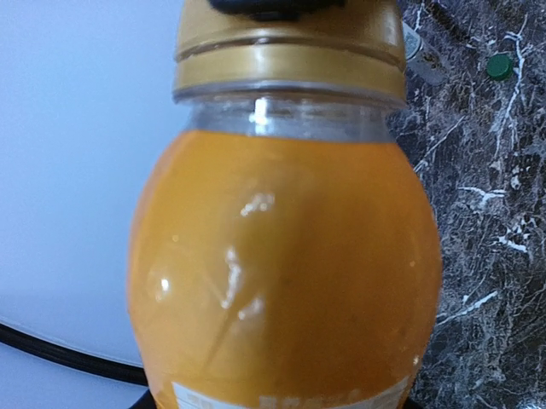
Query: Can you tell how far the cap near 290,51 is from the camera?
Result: 0.049 meters
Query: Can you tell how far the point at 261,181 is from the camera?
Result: 0.049 meters
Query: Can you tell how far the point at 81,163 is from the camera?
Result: 0.463 meters
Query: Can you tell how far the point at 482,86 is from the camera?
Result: 0.307 meters
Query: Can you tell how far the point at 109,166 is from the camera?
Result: 0.483 meters
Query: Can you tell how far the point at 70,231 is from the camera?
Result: 0.466 meters
